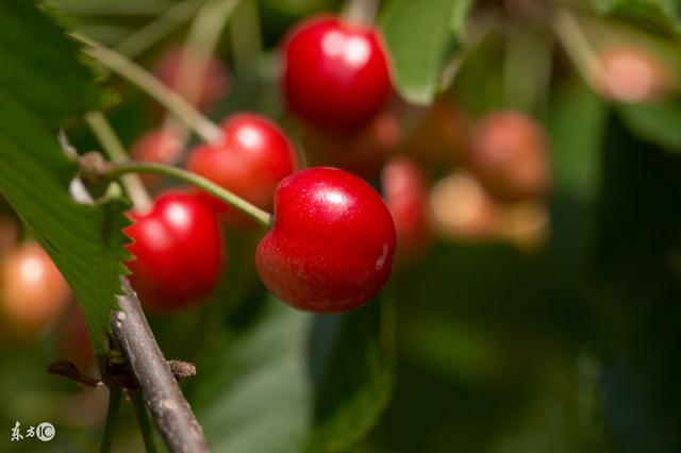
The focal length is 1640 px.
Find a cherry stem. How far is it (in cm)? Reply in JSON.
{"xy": [194, 181], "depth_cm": 24.8}
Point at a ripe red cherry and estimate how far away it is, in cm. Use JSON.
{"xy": [327, 241], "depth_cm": 24.1}
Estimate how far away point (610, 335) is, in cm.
36.9
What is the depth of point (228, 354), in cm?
33.7
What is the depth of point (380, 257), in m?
0.242
